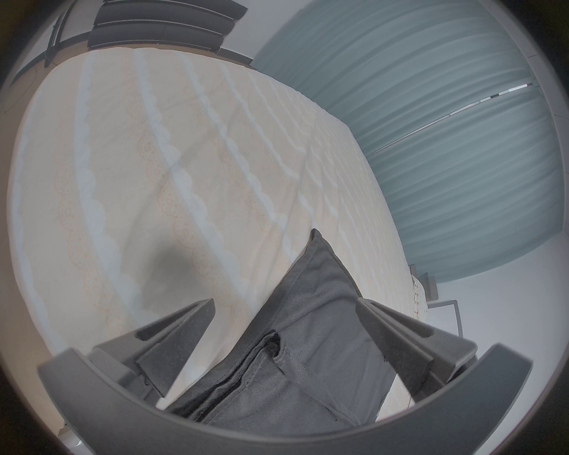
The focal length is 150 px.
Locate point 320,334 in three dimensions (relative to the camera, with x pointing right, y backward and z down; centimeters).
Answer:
(4.6, -16.7, 13.5)

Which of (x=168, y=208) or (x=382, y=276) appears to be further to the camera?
(x=382, y=276)

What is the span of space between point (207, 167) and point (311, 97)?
1.64 m

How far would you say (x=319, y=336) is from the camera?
0.17 meters

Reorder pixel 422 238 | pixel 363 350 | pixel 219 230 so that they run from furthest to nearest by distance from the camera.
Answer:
pixel 422 238 → pixel 363 350 → pixel 219 230

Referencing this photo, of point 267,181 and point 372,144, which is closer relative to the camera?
point 267,181

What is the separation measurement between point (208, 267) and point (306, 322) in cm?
12.4

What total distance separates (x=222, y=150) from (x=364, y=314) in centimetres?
20.1

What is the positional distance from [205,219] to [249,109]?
220 millimetres

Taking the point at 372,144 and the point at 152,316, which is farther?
the point at 372,144

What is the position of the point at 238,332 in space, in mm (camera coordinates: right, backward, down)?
(-39, -114, 90)

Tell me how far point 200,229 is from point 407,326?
151 millimetres

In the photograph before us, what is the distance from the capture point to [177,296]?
0.305 feet

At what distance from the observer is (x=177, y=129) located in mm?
125

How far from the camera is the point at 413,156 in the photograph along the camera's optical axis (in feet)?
3.22

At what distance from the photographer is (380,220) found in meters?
0.65

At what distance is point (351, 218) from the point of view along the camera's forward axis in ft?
1.20

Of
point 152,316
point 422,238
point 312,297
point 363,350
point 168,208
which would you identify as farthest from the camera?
point 422,238

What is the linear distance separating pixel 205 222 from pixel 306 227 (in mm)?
140

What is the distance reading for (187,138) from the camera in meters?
0.13

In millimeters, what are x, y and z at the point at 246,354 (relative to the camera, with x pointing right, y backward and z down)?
(-32, -106, 108)

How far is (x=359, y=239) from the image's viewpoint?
36.0 centimetres

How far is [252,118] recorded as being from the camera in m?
0.22
